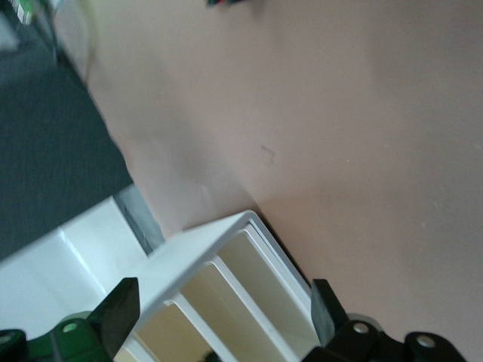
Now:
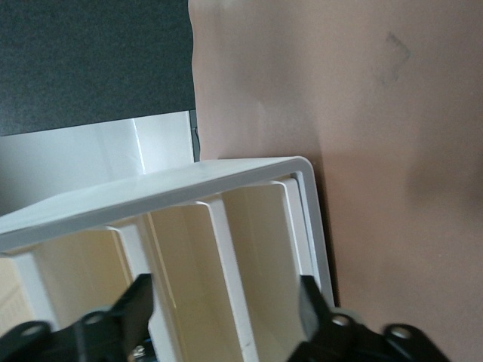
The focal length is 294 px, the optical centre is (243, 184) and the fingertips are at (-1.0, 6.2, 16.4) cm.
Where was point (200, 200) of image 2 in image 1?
[208, 260]
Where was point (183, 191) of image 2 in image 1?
[198, 259]
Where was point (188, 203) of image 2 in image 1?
[201, 267]
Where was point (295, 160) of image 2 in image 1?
[246, 213]
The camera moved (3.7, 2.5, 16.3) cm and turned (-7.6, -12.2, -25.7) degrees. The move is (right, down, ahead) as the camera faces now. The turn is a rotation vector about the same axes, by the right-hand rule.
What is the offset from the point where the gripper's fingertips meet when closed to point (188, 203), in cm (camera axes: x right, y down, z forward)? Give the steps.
In image 1: (201, 267)
Lens distortion: small
Without the rotation = (201, 267) rotated by (7.6, 12.2, 25.7) degrees = (240, 215)
Parallax in x = 240 − 188 = 52 px
Pixels from centre = 240 − 243 = -3 px
Depth = (focal length × move right − pixels from centre × move ahead) / parallax = (294 × 3.7 − (-3) × 16.3) / 52 = (1087.8 − (-48.9)) / 52 = 1136.7 / 52 = 21.9 cm
Right of the camera = (x − centre x) × depth / focal length = (188 − 243) × 21.9 / 294 = -4.1 cm
Down from the camera = (y − centre y) × depth / focal length = (203 − 184) × 21.9 / 294 = 1.4 cm
Offset = (right, down, depth) − fingertips = (-4.1, 1.4, 21.9) − (-1.0, 6.2, 16.4) = (-3.1, -4.8, 5.5) cm
If I closed now, would that point be between the fingertips? no
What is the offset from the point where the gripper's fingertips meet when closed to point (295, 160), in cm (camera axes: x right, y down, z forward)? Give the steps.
In image 1: (246, 213)
Lens distortion: small
Without the rotation = (246, 213) rotated by (7.6, 12.2, 25.7) degrees = (303, 188)
Parallax in y = 188 − 160 = 28 px
Pixels from centre = 188 − 184 = 4 px
Depth = (focal length × move down − pixels from centre × move ahead) / parallax = (294 × 2.5 − 4 × 16.3) / 28 = (735 − 65.2) / 28 = 669.8 / 28 = 23.9 cm
Right of the camera = (x − centre x) × depth / focal length = (295 − 243) × 23.9 / 294 = 4.2 cm
Down from the camera = (y − centre y) × depth / focal length = (160 − 184) × 23.9 / 294 = -2.0 cm
Offset = (right, down, depth) − fingertips = (4.2, -2.0, 23.9) − (-1.0, 6.2, 16.4) = (5.2, -8.2, 7.5) cm
If I closed now, would that point be between the fingertips? no
